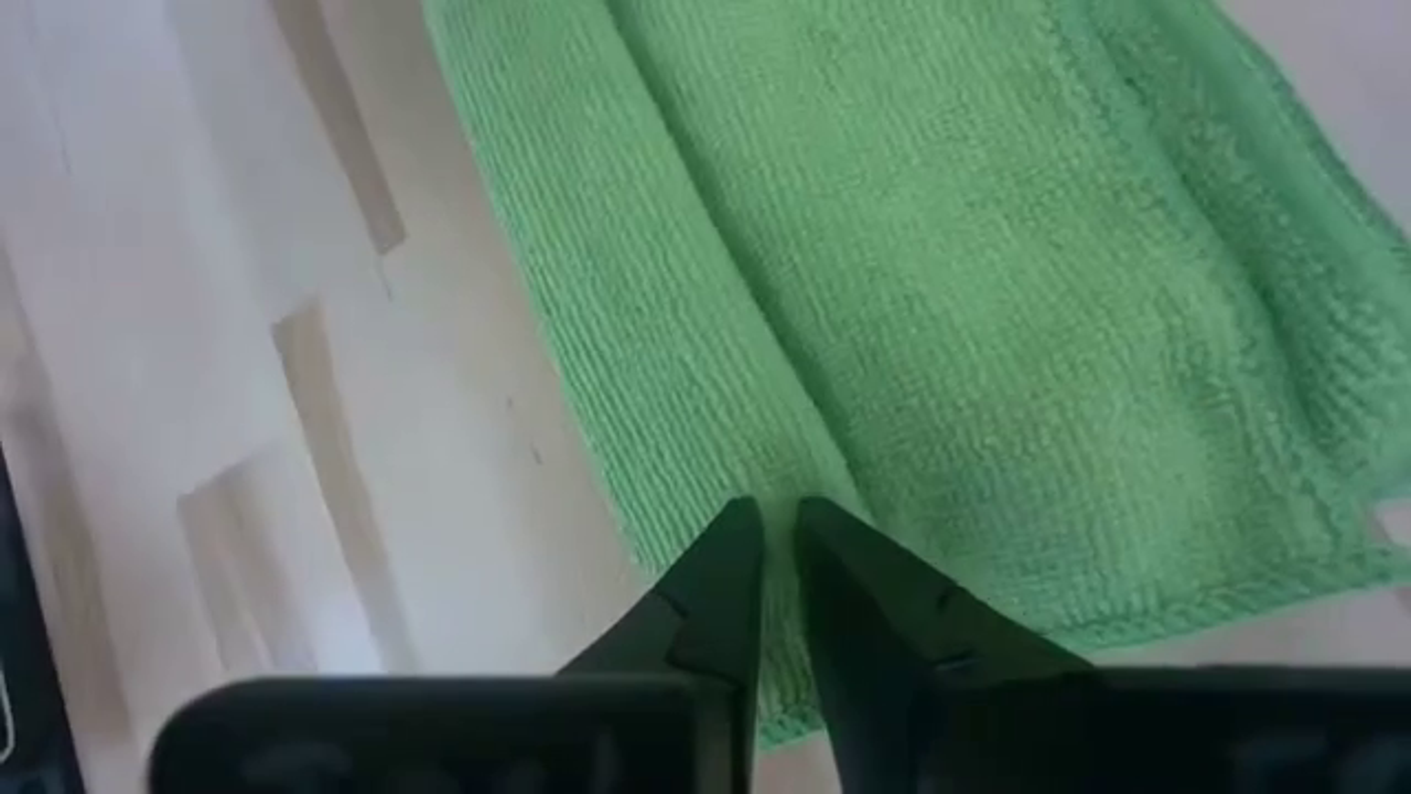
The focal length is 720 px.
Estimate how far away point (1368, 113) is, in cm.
10.9
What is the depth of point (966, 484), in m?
0.112
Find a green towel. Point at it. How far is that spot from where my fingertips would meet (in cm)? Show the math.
Where the fingertips would meet: at (778, 522), depth ≈ 10.9 cm
Green towel: at (962, 254), depth ≈ 11.8 cm
Ahead = object depth - fingertip depth = 11.8 - 10.9 = 0.9 cm
Right of the fingertips ≈ 3.1 cm
Down from the fingertips ≈ -4.2 cm
Total distance = sqrt(ahead^2 + right^2 + down^2) = sqrt(0.9^2 + 3.1^2 + (-4.2)^2) = 5.3 cm
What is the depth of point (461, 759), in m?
0.036
